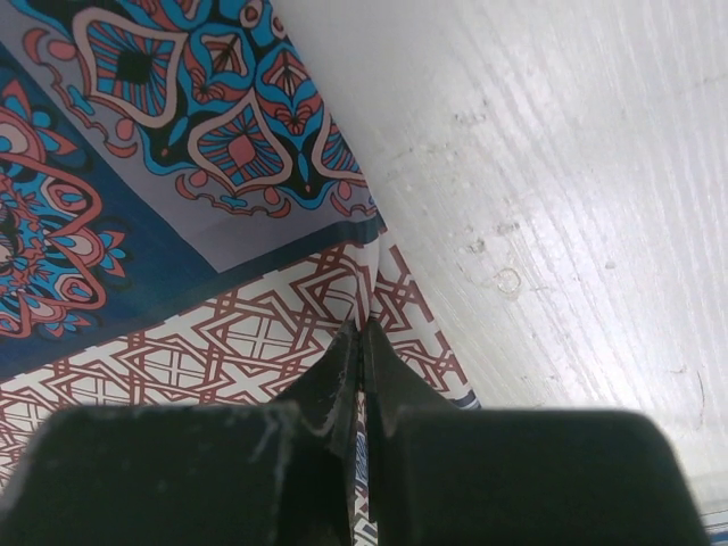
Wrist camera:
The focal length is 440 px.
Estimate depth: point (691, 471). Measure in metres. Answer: About 0.225 metres
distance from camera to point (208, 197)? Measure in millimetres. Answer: About 117 millimetres
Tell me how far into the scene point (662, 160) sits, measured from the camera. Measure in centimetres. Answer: About 11.1 centimetres
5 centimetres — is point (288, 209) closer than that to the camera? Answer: No
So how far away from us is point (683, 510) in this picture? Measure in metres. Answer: About 0.030 metres
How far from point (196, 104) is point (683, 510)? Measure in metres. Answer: About 0.109 metres
